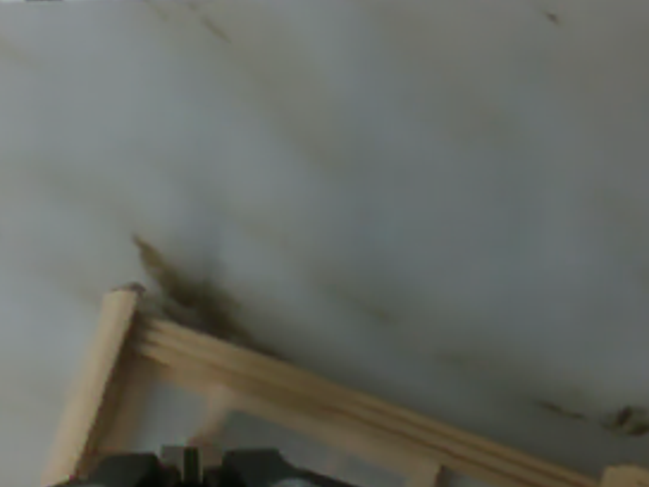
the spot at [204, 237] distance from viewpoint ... 275 millimeters
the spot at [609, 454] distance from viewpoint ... 282 millimeters
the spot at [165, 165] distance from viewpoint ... 273 millimeters
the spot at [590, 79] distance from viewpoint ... 270 millimeters
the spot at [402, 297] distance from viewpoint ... 277 millimeters
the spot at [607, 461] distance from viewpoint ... 282 millimeters
